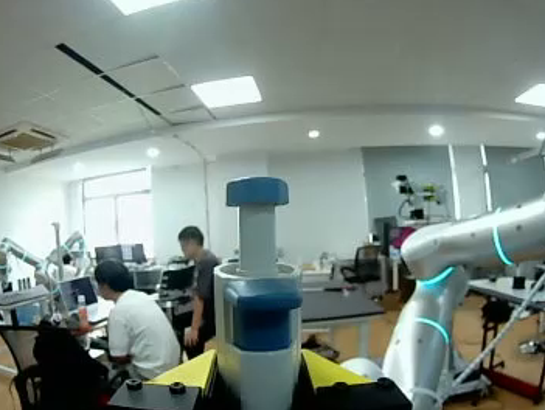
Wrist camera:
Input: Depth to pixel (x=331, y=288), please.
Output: 252 cm
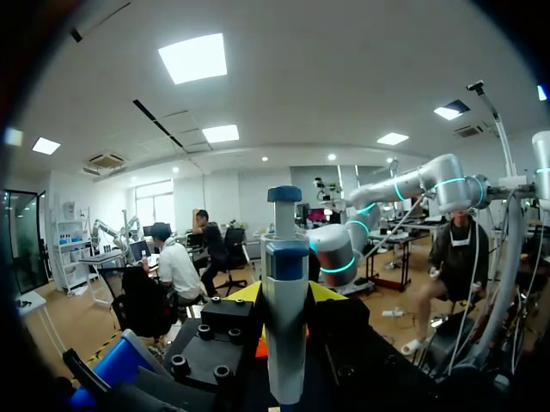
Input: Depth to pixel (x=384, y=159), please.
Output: 506 cm
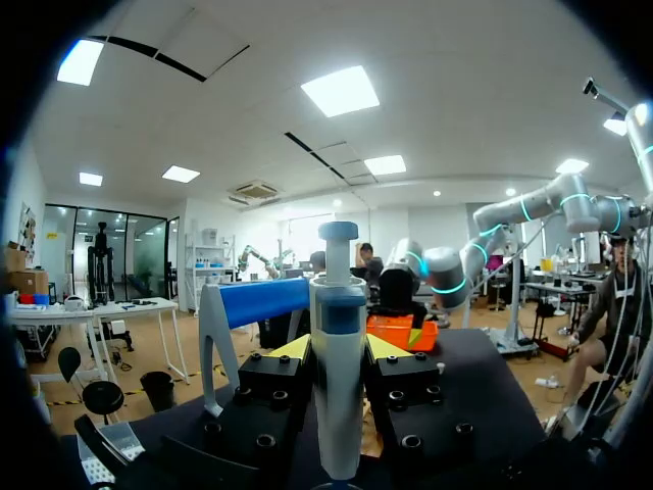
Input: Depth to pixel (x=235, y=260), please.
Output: 493 cm
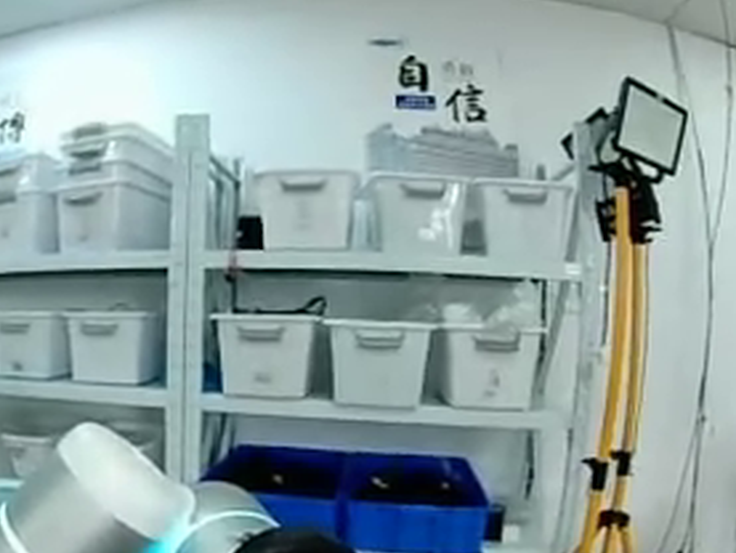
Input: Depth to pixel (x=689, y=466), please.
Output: 205 cm
